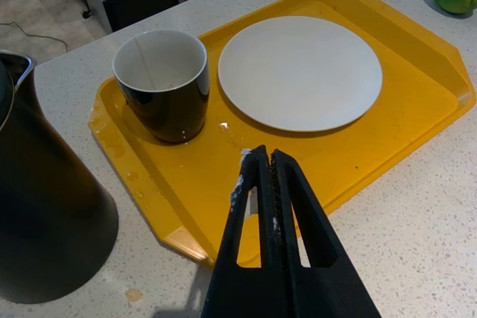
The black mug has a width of 83mm.
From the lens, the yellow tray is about 380mm away.
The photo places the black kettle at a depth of 219mm.
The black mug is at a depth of 376mm.
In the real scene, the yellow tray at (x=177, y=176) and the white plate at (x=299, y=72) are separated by 211mm, point to point.
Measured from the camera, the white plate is 453mm away.
